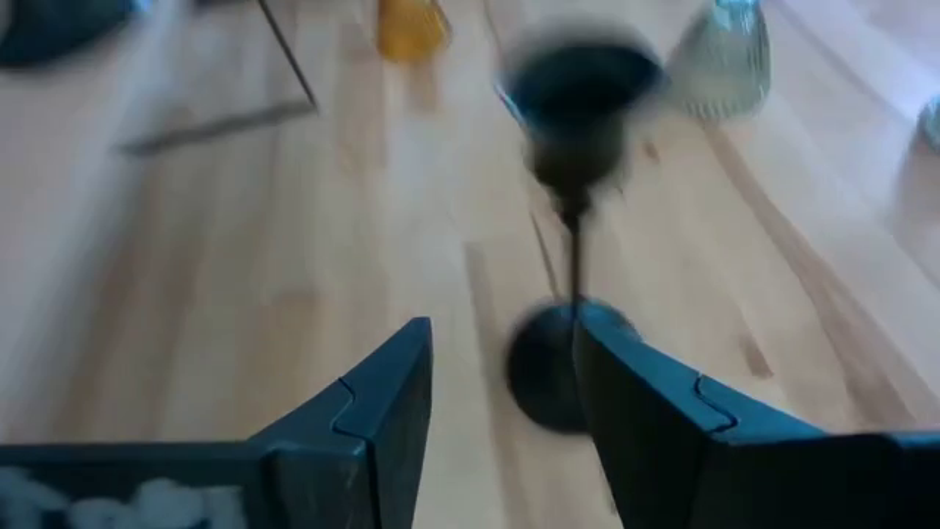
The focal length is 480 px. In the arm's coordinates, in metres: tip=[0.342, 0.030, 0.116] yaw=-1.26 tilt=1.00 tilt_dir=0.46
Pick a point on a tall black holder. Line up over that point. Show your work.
Tall black holder: at (576, 83)
Spot straight below the gripper: (554, 468)
Gap right in the picture ≈ 0.023 m
Gap up in the picture ≈ 0.052 m
Picture right, in the arm's axes = (cos(yaw), sin(yaw)) = (cos(-1.26), sin(-1.26)) = (0.306, -0.952)
Picture up, in the arm's axes = (-sin(yaw), cos(yaw)) = (0.952, 0.306)
Move = gap right * picture right + gap up * picture up = 0.023 * (0.306, -0.952) + 0.052 * (0.952, 0.306) = (0.057, -0.006) m
Target = tip + move = (0.342, 0.030) + (0.057, -0.006) = (0.399, 0.024) m
Distance to move = sqrt(0.057^2 + (-0.006)^2) = 0.057 m
Lined up already (within 0.02 m)? 0.057 >= 0.02, so no
